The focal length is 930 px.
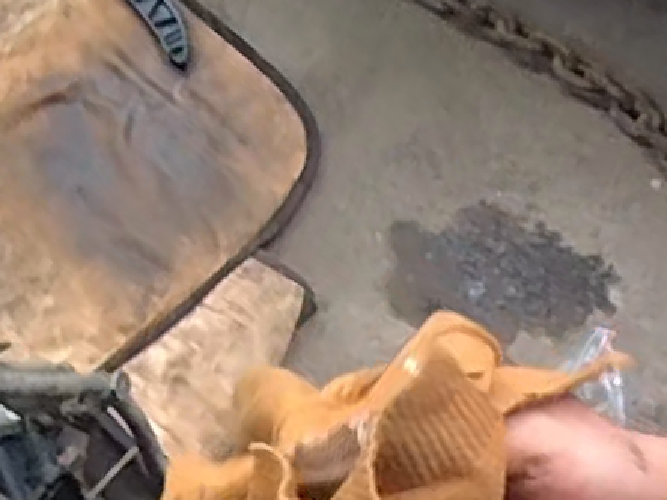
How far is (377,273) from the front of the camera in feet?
2.878

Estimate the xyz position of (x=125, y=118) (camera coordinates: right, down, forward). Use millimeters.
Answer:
(-217, -138, 959)

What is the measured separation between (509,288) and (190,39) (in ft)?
1.399

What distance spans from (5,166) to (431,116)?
441 mm

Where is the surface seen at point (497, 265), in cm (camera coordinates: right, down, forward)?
(15.5, 1.5, 88.0)

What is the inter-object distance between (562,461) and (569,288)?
20.67 inches

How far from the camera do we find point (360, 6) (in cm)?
101.2

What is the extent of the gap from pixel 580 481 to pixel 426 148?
1.986ft

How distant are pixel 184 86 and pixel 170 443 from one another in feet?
1.239

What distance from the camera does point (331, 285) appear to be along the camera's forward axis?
0.871 meters

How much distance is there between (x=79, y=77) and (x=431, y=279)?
433 mm

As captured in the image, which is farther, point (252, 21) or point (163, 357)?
point (252, 21)

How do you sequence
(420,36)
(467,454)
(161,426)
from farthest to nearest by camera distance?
(420,36), (161,426), (467,454)

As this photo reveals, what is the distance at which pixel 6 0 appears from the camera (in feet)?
3.373

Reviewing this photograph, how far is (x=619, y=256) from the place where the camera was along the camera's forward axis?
2.862 feet

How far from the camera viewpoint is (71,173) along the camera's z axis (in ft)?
3.076

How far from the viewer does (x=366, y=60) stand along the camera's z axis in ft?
3.225

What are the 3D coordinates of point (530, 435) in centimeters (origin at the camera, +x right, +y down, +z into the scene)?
(7.5, 7.1, 35.9)

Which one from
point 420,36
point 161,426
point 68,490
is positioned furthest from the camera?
point 420,36

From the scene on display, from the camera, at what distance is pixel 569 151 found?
3.030 feet

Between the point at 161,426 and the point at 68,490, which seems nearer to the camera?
the point at 68,490

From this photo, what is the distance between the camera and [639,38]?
987mm
